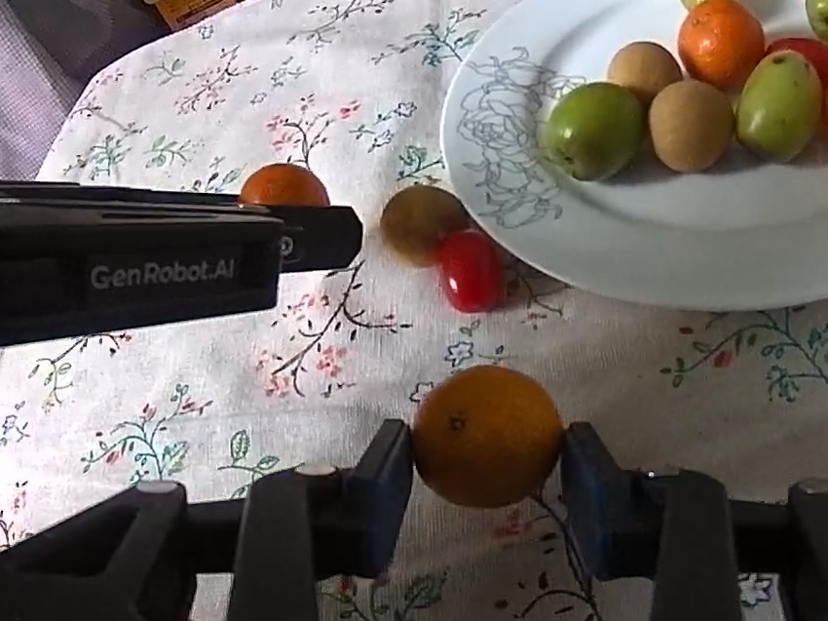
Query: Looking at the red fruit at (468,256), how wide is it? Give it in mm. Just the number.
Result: 19
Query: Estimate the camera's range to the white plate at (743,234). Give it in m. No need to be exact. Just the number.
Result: 0.20
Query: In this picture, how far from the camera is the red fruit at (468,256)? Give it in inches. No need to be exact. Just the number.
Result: 9
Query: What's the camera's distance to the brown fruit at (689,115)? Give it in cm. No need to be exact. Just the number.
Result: 21
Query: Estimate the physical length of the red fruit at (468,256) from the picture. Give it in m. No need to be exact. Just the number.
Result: 0.03
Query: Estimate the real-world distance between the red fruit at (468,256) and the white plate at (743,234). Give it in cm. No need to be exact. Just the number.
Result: 8
